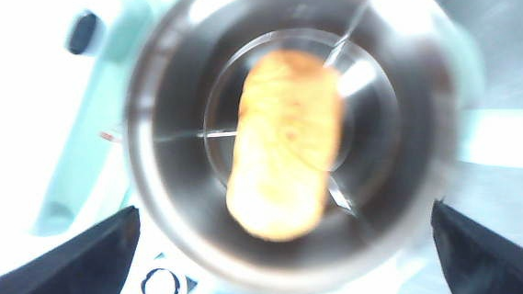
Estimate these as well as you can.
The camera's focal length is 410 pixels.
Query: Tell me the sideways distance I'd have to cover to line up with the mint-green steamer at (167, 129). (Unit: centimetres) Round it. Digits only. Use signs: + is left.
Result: 6
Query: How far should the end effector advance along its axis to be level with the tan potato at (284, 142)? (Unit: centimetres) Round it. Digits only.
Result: 7
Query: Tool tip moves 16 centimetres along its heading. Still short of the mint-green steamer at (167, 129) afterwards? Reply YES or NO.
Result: NO
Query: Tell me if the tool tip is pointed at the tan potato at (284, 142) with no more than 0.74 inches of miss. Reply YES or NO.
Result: YES
